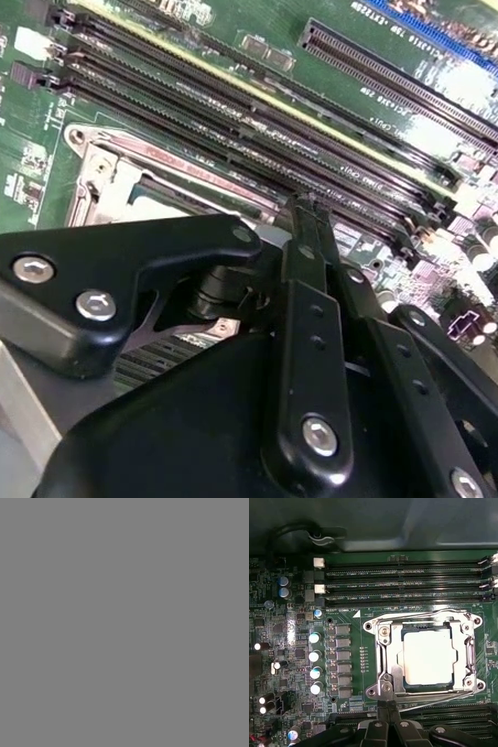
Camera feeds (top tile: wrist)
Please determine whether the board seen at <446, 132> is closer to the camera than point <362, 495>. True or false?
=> false
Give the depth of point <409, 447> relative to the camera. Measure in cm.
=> 7.0 cm
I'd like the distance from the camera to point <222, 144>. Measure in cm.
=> 15.7 cm
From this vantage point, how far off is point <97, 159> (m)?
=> 0.160 m
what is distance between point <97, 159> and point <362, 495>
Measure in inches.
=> 5.5 in
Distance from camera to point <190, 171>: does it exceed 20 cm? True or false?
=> false
